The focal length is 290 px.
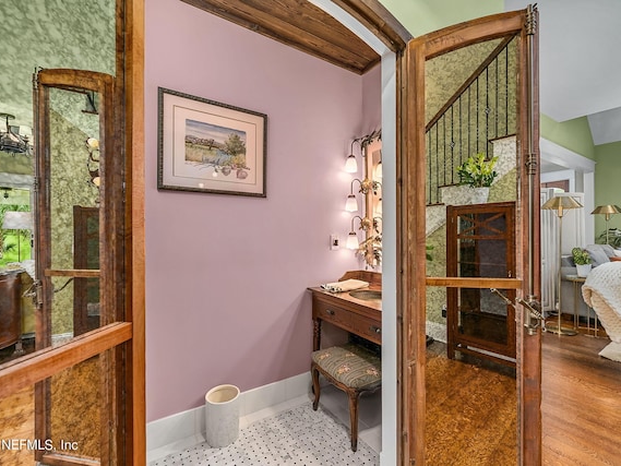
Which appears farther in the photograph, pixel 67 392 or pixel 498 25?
pixel 498 25

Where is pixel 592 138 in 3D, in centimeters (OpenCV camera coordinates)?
(506, -171, 525)

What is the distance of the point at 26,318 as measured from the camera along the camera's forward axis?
0.57 metres

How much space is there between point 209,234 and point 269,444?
1.37 m

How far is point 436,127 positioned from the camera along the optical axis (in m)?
1.27

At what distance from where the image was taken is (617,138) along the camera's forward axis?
507 centimetres

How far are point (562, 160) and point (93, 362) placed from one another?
20.1ft

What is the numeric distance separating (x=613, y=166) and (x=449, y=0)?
18.7 ft

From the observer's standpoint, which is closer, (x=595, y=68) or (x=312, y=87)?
(x=312, y=87)

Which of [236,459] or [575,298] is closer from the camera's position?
[236,459]

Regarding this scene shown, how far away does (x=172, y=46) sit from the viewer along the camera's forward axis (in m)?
1.78

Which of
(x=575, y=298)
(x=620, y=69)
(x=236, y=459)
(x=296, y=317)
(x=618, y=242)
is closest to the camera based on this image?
(x=236, y=459)

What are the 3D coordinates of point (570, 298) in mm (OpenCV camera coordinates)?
(3655, 922, 4106)

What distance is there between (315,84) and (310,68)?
13 cm

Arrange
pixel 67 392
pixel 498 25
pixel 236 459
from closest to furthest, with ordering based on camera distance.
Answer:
pixel 67 392 < pixel 498 25 < pixel 236 459

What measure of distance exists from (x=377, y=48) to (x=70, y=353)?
150 cm

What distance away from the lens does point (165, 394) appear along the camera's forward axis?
174cm

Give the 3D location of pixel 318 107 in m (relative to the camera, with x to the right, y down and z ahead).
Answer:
(0.06, -1.05, 2.42)

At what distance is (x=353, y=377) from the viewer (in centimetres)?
175

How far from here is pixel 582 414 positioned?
2.01 metres

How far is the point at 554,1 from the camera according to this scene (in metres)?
2.38

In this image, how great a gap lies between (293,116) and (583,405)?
120 inches

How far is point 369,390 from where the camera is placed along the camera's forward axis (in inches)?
68.9
